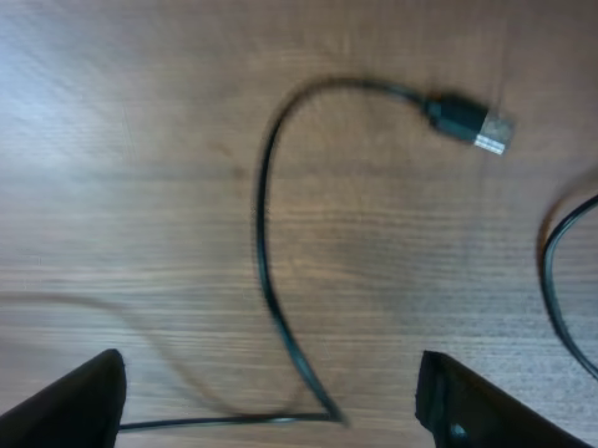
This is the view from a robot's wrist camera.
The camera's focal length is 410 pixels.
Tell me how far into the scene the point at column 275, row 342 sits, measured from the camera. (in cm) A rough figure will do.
19 cm

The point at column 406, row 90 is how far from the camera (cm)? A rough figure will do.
16 cm

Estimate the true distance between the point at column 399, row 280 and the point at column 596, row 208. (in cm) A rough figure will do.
8 cm

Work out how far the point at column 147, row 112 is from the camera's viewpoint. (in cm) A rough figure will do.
16 cm

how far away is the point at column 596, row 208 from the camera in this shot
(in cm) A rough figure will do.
17 cm

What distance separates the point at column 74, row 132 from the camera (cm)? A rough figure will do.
17 cm

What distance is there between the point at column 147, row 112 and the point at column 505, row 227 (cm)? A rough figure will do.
16 cm

